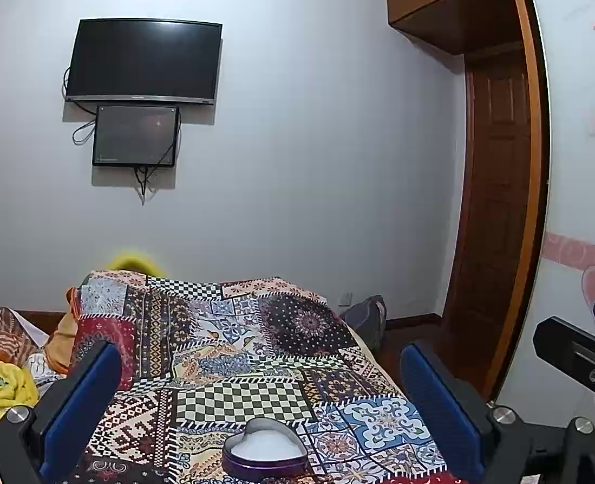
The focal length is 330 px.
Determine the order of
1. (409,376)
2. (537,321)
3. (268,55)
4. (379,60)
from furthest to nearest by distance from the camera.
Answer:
(379,60)
(268,55)
(537,321)
(409,376)

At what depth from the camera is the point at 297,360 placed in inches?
31.18

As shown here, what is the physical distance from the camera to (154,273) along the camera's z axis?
1.53m

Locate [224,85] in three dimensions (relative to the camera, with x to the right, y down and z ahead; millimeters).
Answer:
(-349, -784, 1509)

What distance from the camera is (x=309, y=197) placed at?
5.907 feet

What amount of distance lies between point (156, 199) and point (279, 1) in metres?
1.29

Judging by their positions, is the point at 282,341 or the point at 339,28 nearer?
the point at 282,341

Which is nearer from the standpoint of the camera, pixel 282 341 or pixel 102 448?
pixel 102 448

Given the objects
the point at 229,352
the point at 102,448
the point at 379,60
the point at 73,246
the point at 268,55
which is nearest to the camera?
the point at 102,448

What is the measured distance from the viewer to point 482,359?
1.81 metres

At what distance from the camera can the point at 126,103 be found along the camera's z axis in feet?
4.26

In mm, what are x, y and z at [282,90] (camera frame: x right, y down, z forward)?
(-62, -799, 1627)

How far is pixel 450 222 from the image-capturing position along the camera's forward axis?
7.419 feet

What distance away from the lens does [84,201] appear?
4.435 ft

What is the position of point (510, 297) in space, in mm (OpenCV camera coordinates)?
(1318, 328, 1721)

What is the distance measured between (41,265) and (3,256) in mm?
242

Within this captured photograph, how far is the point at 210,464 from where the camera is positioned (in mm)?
324

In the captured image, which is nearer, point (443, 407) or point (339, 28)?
point (443, 407)

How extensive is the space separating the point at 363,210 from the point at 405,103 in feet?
2.50

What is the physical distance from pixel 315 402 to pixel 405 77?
205.3 cm

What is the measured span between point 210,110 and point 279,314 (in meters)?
1.09

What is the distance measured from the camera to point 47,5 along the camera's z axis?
1025mm

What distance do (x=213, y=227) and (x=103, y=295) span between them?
3.030 ft
